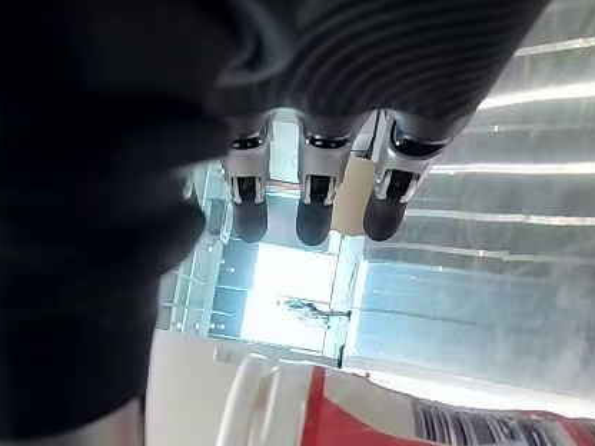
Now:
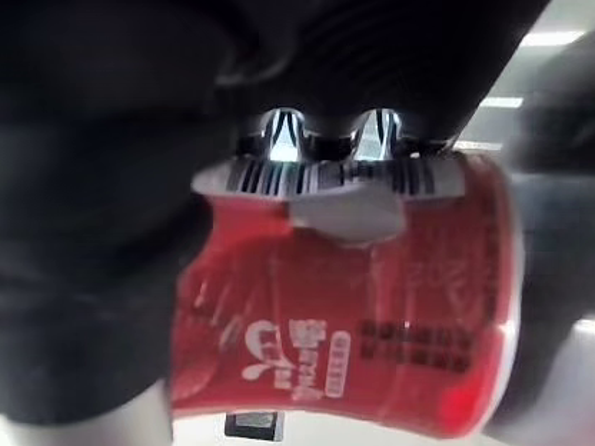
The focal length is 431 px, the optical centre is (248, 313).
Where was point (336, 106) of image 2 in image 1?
on the gripper
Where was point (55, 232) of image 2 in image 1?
on the gripper
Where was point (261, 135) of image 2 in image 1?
on the gripper
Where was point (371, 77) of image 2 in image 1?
on the gripper
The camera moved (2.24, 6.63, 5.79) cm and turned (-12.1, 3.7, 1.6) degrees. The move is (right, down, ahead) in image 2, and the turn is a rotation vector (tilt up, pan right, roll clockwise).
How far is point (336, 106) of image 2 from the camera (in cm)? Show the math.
Match in image 1: it moves with the camera, so can't triangulate
Depth ≈ 8.6 cm
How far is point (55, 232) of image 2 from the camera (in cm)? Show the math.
Match in image 1: it moves with the camera, so can't triangulate
Depth ≈ 5.1 cm
